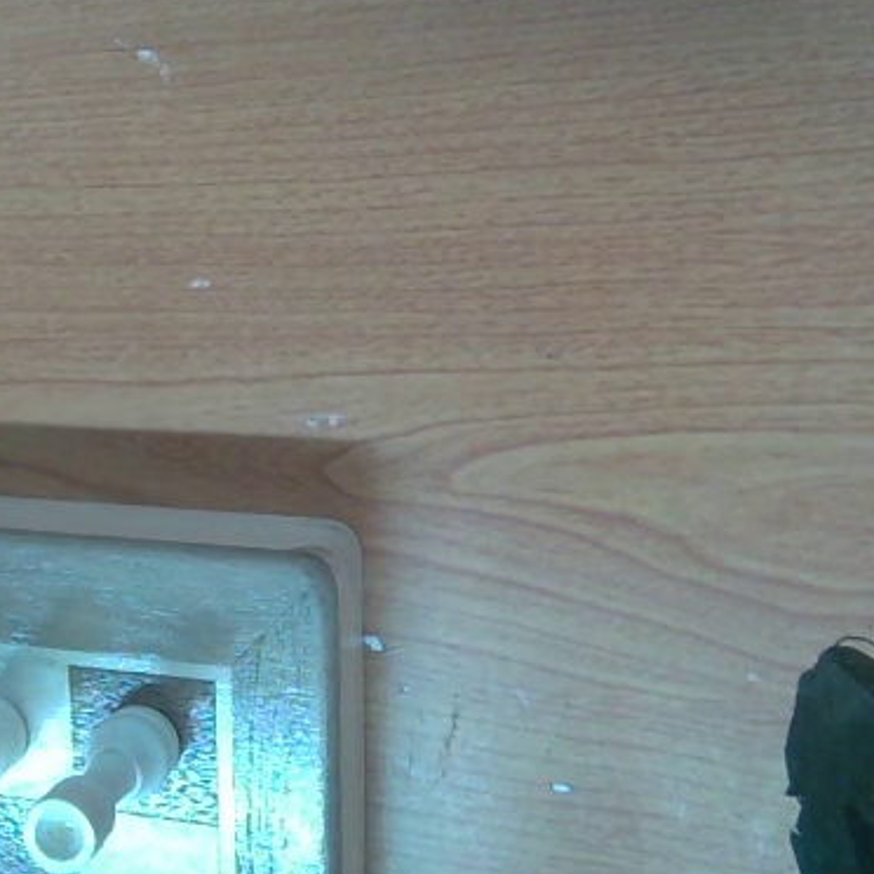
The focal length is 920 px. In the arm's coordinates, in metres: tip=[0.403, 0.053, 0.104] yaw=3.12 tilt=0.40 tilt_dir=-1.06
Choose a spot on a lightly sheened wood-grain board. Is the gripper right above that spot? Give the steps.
Lightly sheened wood-grain board: pixel (574, 196)
Going straight down, the gripper lands at: (458, 483)
Offset right in the image ≈ 0.021 m
Offset up in the image ≈ 0.056 m
Image right, in the arm's axes = (cos(yaw), sin(yaw)) = (cos(3.12), sin(3.12)) = (-1.000, 0.022)
Image up, in the arm's axes = (-sin(yaw), cos(yaw)) = (-0.022, -1.000)
Move = offset right * image right + offset up * image up = 0.021 * (-1.000, 0.022) + 0.056 * (-0.022, -1.000) = (-0.022, -0.056) m
Target = tip + move = (0.403, 0.053) + (-0.022, -0.056) = (0.381, -0.003) m
Distance to move = sqrt((-0.022)^2 + (-0.056)^2) = 0.060 m
Lined up (within 0.02 m)? 0.060 >= 0.02, so no
